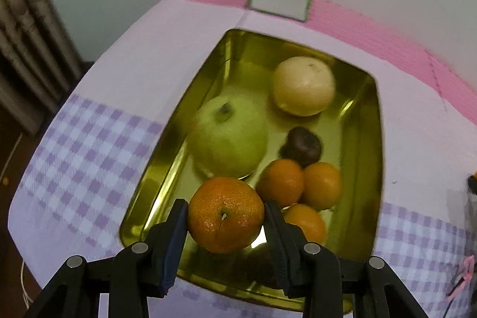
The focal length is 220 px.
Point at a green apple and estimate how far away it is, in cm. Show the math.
Position in the image: (228, 136)
Edge pixels: (187, 137), (267, 137)
Size in pixels = 267 - 187 = 80 px
True size: about 5.9 cm
Depth = focal length * true size / size in pixels = 220 * 5.9 / 80 = 16.2 cm
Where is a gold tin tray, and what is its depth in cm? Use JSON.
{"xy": [245, 58], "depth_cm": 25.2}
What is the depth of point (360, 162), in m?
0.20
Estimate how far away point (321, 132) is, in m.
0.22
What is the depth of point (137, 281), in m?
0.06
